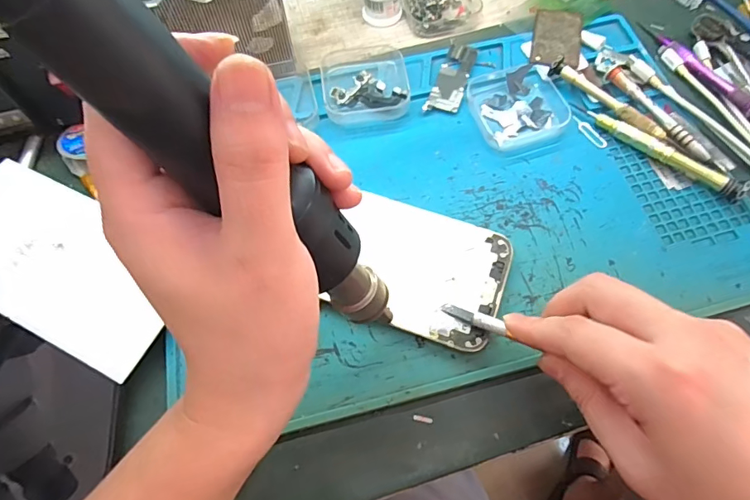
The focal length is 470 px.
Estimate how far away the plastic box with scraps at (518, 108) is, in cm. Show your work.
Endpoints: (477, 125), (565, 100)
Actual size ≈ 6.7 cm
Size in the image = √((565 − 477)² + (125 − 100)²) = 91 px
Depth = focal length × actual size ÷ size in the image = 470 × 6.7 ÷ 91 = 34.6 cm
